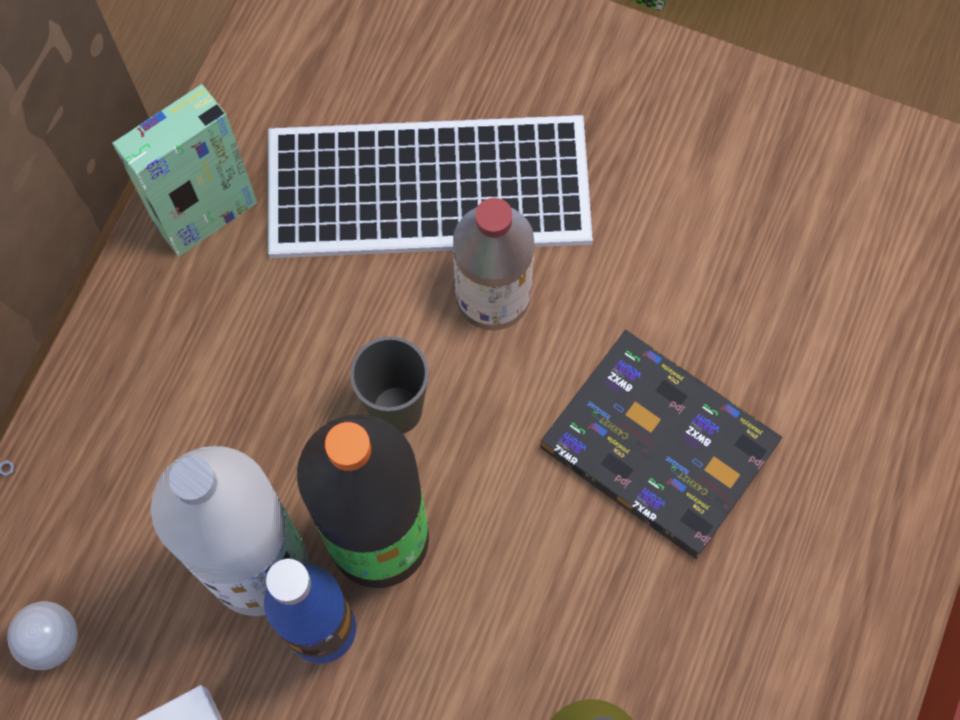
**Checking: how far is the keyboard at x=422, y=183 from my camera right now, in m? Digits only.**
1.40

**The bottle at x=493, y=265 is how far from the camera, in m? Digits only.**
1.24

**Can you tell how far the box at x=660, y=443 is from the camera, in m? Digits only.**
1.31

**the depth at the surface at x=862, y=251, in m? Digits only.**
1.40

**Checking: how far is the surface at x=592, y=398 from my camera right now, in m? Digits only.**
1.33

